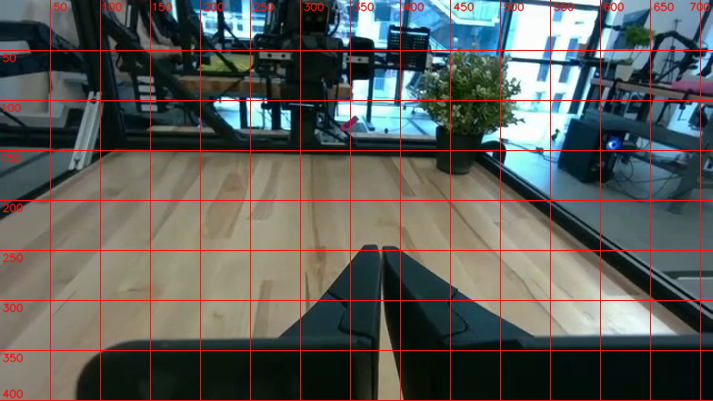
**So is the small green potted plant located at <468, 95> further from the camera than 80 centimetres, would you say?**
no

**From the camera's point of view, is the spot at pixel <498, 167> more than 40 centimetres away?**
yes

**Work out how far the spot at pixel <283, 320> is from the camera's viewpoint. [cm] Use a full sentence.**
The distance between the camera and the spot at pixel <283, 320> comes out to 32.0 centimetres.

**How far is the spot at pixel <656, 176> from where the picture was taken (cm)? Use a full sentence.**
The spot at pixel <656, 176> sits 303.6 centimetres from the camera.

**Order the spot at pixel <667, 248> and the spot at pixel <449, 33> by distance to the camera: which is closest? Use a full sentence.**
When the spot at pixel <667, 248> and the spot at pixel <449, 33> are compared by distance to the camera, the closer is the spot at pixel <667, 248>.

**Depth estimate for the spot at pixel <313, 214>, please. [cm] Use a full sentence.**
The spot at pixel <313, 214> appears at a camera distance of 51.2 centimetres.

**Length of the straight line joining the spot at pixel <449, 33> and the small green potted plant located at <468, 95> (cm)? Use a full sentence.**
The vector from the spot at pixel <449, 33> to the small green potted plant located at <468, 95> has a length of 347.7 centimetres.

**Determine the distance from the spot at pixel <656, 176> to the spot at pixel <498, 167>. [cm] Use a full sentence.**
Between the spot at pixel <656, 176> and the spot at pixel <498, 167>, the distance is 324.0 centimetres.

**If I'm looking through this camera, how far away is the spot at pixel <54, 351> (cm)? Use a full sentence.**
From the viewpoint of this photo, the spot at pixel <54, 351> is 26.9 centimetres away.

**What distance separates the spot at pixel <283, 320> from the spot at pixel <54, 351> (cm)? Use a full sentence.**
The Euclidean distance from the spot at pixel <283, 320> to the spot at pixel <54, 351> measures 17.1 centimetres.

